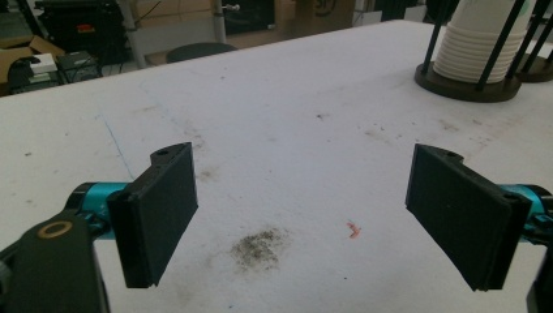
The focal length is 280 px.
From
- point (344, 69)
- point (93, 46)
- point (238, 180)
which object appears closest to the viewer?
point (238, 180)

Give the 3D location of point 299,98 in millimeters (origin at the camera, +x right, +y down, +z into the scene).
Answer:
(26, -62, 307)

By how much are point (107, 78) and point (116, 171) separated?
22.1 centimetres

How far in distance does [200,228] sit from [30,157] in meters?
0.165

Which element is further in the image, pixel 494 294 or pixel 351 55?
pixel 351 55

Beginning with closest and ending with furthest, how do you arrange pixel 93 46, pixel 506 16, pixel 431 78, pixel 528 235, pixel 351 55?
pixel 528 235
pixel 506 16
pixel 431 78
pixel 351 55
pixel 93 46

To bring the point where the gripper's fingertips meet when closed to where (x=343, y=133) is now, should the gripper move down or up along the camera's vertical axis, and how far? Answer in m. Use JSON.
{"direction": "up", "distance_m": 0.025}

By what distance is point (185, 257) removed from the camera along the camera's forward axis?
143 millimetres

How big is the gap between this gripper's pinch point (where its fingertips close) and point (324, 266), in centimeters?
5.6

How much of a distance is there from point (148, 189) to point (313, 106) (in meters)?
0.239

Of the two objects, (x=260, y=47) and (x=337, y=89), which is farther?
(x=260, y=47)

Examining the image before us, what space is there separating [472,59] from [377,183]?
0.209 metres

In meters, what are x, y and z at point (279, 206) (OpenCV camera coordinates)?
(0.003, 0.031, 0.172)

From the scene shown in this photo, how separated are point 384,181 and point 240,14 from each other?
2.533m

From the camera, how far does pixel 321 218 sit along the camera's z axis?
0.164 m

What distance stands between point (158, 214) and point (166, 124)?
20.2 cm

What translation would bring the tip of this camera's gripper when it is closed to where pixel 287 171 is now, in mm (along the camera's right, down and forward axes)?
(-2, 5, 89)

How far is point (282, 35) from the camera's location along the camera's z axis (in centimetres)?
258.5

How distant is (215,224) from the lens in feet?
0.528

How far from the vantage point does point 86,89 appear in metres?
0.333

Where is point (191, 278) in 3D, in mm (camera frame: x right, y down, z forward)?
(-40, 58, 133)

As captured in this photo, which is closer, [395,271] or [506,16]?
[395,271]

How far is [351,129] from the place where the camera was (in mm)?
249

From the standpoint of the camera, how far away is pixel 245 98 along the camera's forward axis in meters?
0.309

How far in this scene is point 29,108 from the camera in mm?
291

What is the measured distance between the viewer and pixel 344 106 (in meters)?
0.290

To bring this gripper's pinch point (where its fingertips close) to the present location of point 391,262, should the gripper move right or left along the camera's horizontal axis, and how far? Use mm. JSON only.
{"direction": "right", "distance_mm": 47}
